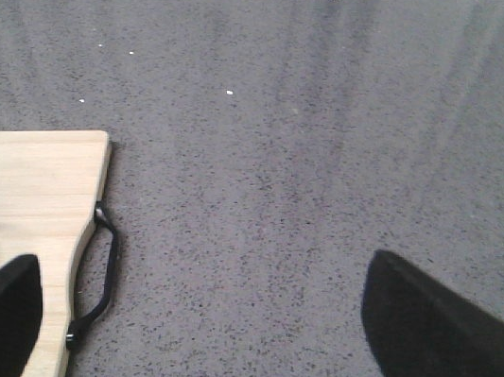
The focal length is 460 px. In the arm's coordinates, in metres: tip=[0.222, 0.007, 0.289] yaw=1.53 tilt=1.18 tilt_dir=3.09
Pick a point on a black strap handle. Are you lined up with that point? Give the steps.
Black strap handle: pixel (113, 262)
Spot straight below the gripper: below the image
Error right in the image ~ -0.064 m
Error up in the image ~ 0.126 m
Image right, in the arm's axes = (cos(yaw), sin(yaw)) = (cos(1.53), sin(1.53)) = (0.041, 0.999)
Image up, in the arm's axes = (-sin(yaw), cos(yaw)) = (-0.999, 0.041)
Move = error right * image right + error up * image up = -0.064 * (0.041, 0.999) + 0.126 * (-0.999, 0.041) = (-0.128, -0.059) m
Goal = tip + move = (0.222, 0.007) + (-0.128, -0.059) = (0.094, -0.052) m
Length of the move = sqrt((-0.128)**2 + (-0.059)**2) = 0.141 m
Lined up (within 0.02 m)? 0.141 >= 0.02, so no
